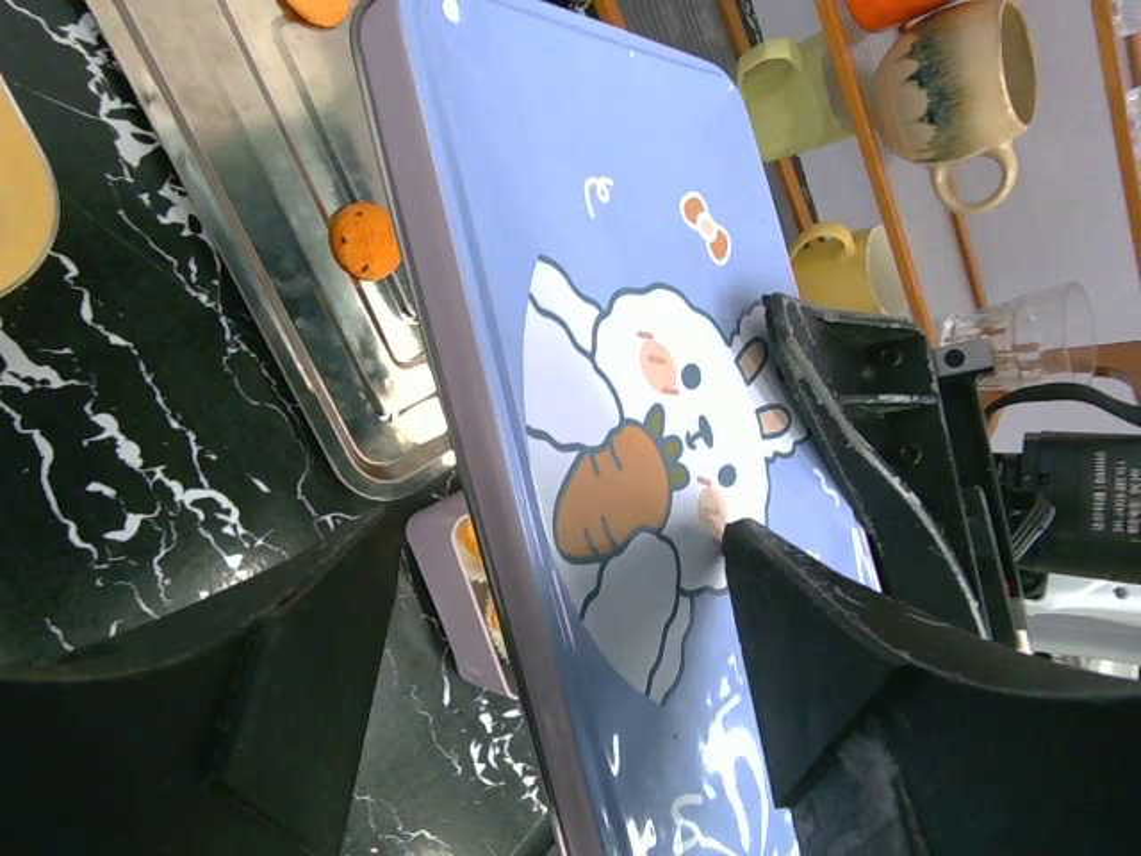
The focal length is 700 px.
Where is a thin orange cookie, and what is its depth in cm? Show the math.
Pixel: (362, 230)
Edge pixels: (355, 204), (373, 279)
Size in pixels = sqrt((373 - 355)^2 + (279 - 204)^2) = 77 px
Physical size: about 4.3 cm
Depth = focal length * physical size / size in pixels = 700 * 4.3 / 77 = 39.1 cm
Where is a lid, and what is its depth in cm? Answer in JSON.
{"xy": [596, 245], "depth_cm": 13.6}
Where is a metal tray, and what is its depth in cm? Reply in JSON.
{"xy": [246, 93], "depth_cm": 36.0}
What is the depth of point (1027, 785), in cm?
5.5
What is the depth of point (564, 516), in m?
0.119
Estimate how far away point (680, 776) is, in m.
0.129
